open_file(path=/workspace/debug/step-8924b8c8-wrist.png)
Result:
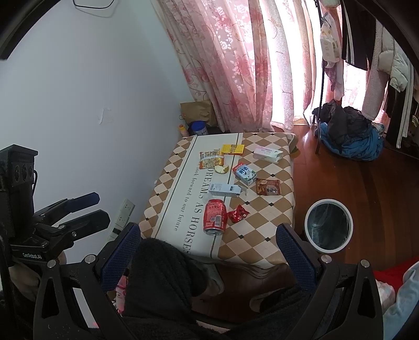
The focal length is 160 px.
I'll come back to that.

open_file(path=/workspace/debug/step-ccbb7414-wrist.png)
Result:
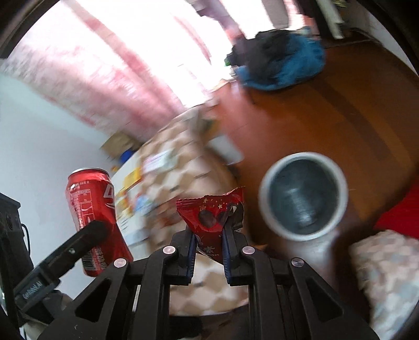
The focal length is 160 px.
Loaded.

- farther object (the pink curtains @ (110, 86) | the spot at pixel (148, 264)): The pink curtains @ (110, 86).
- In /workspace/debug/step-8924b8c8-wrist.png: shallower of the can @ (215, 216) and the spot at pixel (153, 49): The can @ (215, 216).
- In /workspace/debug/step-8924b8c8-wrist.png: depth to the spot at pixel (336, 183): 85.7 cm.
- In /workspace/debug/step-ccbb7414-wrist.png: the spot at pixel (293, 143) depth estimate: 70.4 cm.
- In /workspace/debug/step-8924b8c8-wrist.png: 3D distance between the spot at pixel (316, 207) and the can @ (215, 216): 48.3 cm.
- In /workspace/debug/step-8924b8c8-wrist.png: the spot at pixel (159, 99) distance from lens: 116.1 cm.
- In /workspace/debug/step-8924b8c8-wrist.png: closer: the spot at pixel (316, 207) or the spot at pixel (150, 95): The spot at pixel (316, 207).
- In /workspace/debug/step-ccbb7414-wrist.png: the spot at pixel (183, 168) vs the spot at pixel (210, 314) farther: The spot at pixel (183, 168).
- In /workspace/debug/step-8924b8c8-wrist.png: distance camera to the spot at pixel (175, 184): 69.1 cm.
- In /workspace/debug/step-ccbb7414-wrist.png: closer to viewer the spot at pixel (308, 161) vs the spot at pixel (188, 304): The spot at pixel (188, 304).
